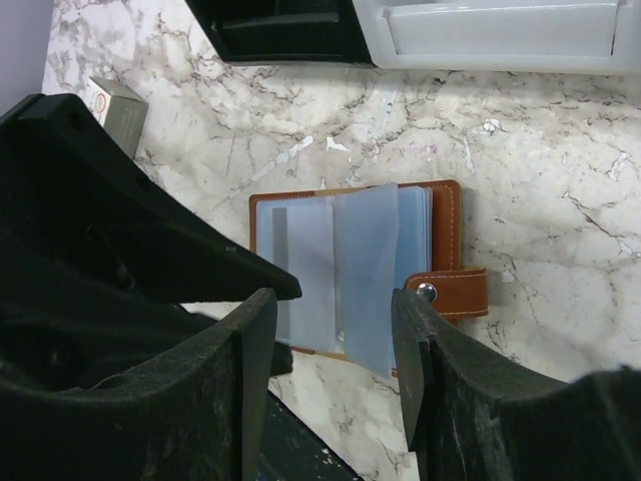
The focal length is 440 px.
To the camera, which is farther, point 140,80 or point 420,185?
point 140,80

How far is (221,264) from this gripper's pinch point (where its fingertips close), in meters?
0.06

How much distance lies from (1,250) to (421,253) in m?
0.16

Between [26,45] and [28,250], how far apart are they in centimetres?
58.0

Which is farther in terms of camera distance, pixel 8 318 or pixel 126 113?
pixel 126 113

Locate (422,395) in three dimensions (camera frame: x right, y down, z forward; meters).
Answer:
(0.022, 0.033, 0.091)

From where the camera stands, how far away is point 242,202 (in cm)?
32.6

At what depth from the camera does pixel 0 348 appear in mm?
136

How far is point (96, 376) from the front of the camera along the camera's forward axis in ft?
0.53

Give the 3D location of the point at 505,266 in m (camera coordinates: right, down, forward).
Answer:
(0.089, 0.012, 0.202)

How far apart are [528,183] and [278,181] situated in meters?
0.17

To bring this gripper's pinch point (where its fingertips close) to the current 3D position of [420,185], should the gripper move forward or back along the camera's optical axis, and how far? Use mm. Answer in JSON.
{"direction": "forward", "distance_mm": 67}

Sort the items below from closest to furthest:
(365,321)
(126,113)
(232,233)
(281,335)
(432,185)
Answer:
(432,185), (365,321), (281,335), (232,233), (126,113)

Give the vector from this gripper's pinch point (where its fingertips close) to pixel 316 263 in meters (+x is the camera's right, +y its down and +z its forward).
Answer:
(-0.007, -0.006, 0.118)

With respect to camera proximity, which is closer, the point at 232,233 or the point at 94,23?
the point at 232,233

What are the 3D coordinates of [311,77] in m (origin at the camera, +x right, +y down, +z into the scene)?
(-0.005, -0.105, 0.280)

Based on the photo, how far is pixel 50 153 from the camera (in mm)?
162

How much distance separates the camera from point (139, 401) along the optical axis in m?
0.06

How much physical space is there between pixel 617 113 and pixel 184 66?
0.32 m

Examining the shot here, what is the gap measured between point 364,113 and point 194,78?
0.18m

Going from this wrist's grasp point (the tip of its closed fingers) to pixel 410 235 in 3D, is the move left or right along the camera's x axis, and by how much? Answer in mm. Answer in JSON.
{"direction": "right", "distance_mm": 39}

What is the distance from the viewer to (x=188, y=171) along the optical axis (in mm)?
370

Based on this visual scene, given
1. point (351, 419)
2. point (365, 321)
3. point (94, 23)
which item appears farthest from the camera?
point (94, 23)

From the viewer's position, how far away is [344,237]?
0.814 ft

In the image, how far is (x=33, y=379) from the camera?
0.478ft

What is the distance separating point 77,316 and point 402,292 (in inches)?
3.96

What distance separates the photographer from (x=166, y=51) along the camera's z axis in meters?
0.39
